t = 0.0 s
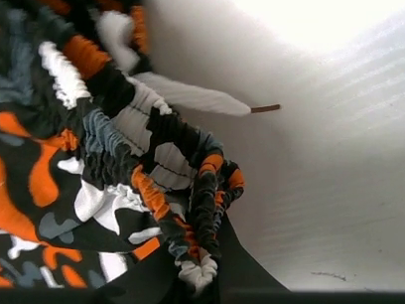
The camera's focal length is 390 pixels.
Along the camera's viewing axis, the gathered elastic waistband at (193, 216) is 0.12 m out.
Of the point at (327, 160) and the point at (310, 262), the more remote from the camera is the point at (310, 262).
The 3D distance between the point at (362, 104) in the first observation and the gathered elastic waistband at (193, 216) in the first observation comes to 0.07 m.
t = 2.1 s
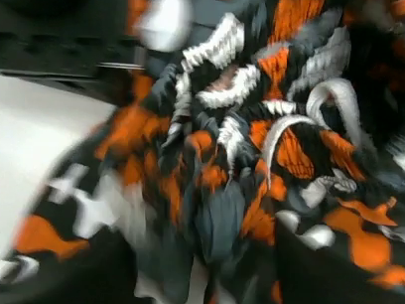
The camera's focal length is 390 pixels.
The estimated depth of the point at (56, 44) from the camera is 0.18 m.
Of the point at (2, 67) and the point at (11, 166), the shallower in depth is the point at (2, 67).
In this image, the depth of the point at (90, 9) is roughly 0.17 m.
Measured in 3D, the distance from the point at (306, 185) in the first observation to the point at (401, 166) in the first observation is 0.04 m.
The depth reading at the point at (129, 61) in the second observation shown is 0.17 m.
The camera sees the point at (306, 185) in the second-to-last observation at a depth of 0.16 m.
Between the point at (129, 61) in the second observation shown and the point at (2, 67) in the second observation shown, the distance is 0.06 m.
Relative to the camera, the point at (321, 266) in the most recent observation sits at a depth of 0.09 m.
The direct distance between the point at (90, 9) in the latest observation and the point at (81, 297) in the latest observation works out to 0.13 m.
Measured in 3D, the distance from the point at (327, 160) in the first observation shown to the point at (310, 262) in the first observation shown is 0.05 m.
